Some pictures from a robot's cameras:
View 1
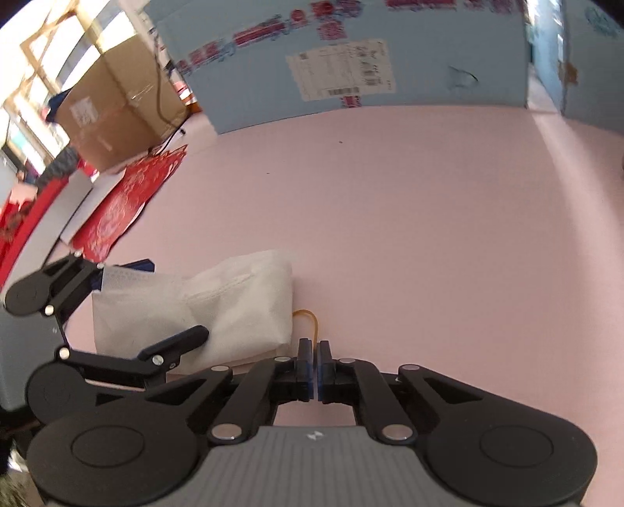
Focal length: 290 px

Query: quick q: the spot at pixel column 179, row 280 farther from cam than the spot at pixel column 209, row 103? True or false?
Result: False
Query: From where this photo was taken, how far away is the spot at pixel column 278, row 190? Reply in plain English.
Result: 28.1 cm, roughly.
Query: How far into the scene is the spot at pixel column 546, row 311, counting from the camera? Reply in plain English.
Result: About 13.4 cm.
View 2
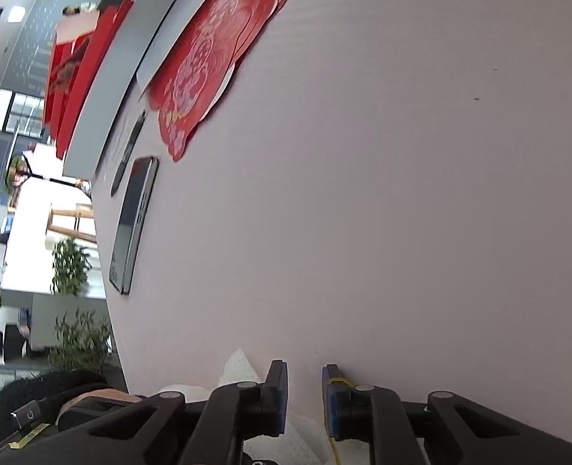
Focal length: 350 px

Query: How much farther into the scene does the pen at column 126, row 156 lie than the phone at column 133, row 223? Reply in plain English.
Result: Around 11.0 cm, I think.
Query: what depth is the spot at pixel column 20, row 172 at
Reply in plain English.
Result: 307.4 cm, roughly.
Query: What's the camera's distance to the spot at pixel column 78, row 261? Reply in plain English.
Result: Somewhere near 237.2 cm.
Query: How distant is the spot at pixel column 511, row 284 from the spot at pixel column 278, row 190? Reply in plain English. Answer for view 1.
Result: I get 22.3 cm.
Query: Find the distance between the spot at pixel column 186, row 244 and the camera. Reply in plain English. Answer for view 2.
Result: The depth is 29.1 cm.
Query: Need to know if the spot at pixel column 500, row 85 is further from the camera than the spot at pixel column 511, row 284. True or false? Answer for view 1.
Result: True
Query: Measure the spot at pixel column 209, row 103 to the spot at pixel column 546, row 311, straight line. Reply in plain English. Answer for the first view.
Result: About 49.2 cm apart.
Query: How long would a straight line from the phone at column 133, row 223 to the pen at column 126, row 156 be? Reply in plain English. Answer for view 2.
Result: About 16.7 cm apart.
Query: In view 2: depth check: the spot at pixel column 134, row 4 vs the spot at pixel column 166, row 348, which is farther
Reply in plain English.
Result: The spot at pixel column 134, row 4, it's more distant.
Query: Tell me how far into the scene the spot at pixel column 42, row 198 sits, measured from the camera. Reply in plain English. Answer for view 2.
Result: That's 309.6 cm.
